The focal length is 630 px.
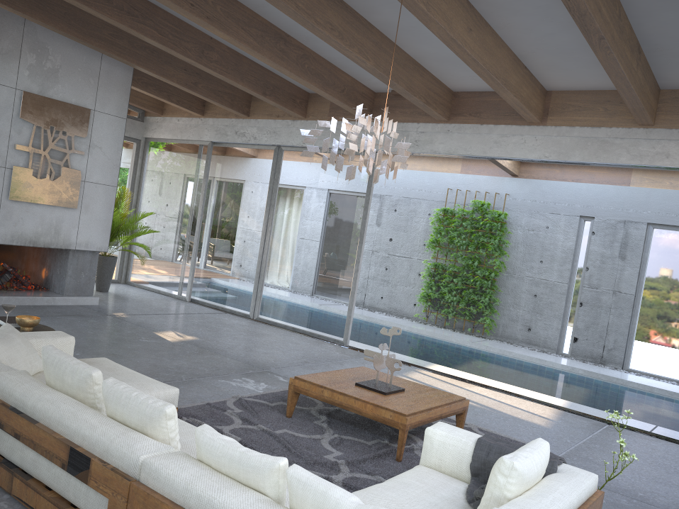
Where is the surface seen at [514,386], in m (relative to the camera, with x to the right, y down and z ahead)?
(2.18, 1.64, 7.85)

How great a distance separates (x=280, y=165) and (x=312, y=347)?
9.93 feet

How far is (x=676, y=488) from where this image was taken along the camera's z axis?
4.86 metres

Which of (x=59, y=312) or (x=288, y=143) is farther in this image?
(x=288, y=143)

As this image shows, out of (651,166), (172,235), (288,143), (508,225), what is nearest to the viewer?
(651,166)

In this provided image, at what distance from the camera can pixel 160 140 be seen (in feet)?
37.3

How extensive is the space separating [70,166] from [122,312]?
2087mm

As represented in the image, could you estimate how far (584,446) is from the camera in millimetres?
5618

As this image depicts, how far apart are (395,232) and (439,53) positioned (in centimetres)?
673

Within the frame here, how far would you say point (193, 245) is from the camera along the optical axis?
35.0ft

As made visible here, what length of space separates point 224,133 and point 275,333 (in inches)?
139

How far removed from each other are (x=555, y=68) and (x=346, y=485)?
4771mm

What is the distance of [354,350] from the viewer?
28.0 ft

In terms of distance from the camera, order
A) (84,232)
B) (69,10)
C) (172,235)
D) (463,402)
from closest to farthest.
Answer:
(463,402) < (69,10) < (84,232) < (172,235)

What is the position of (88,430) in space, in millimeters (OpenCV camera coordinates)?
(-1131, 795, 2826)

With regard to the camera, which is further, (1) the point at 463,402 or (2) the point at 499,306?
(2) the point at 499,306

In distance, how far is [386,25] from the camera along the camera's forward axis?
6.27 m

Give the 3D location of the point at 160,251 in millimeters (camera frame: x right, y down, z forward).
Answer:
(-3186, -57, 11172)

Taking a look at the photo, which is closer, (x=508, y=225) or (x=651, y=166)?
(x=651, y=166)

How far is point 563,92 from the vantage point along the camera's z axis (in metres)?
7.06

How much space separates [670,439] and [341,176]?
5.20 metres

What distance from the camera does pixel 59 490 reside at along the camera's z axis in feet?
9.52

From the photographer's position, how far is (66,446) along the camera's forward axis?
2844 millimetres
